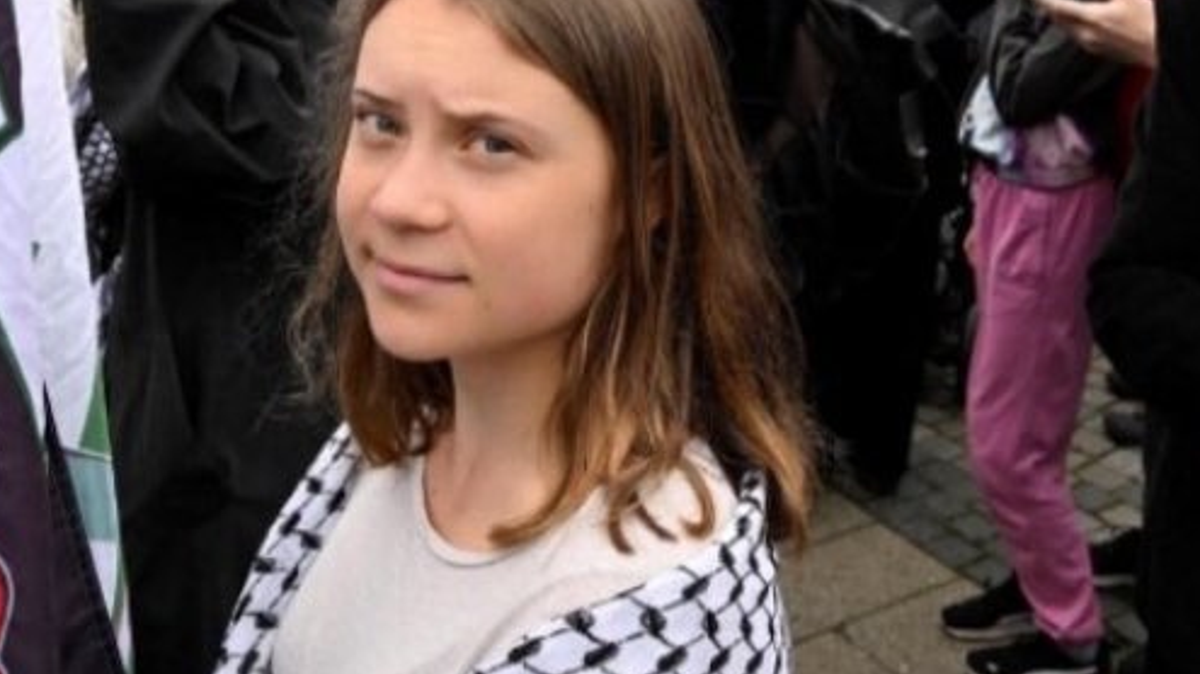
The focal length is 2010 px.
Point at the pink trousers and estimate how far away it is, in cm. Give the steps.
Pixel: (1036, 384)
Opposite edges: (1024, 185), (1058, 641)
Size in the image = sqrt((1058 - 1024)**2 + (641 - 185)**2) = 457 px
Physical size ~ 74.9 cm
Distance = focal length * physical size / size in the image = 2010 * 74.9 / 457 = 329.4 cm
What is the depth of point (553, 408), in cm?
161.5
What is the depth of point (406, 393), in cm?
173.0
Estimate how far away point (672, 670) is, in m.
1.464
